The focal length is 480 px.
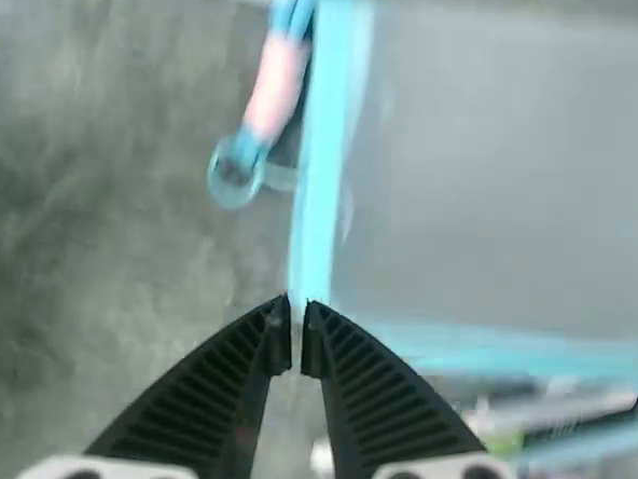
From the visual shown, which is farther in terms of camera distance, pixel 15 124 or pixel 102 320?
pixel 102 320

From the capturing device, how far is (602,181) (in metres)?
0.185

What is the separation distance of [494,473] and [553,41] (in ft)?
0.506

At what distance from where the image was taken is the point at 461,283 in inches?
7.65

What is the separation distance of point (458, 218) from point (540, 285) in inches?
1.79

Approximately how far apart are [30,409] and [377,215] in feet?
0.543

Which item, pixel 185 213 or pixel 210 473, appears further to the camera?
pixel 185 213

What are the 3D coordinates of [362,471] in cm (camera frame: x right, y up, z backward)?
(0.7, -3.7, -7.9)

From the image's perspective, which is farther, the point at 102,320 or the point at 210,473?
the point at 102,320

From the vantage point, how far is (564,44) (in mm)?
171

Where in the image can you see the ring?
[233,177]

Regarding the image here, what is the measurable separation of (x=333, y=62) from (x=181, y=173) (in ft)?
0.223

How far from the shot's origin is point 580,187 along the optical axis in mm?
185

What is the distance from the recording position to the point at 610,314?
20.0 centimetres

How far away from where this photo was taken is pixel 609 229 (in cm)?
19.0

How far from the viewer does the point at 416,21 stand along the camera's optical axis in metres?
0.168

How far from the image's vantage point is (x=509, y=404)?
8.32 inches

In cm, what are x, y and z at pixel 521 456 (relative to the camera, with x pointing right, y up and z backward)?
(9.2, -9.9, -22.0)
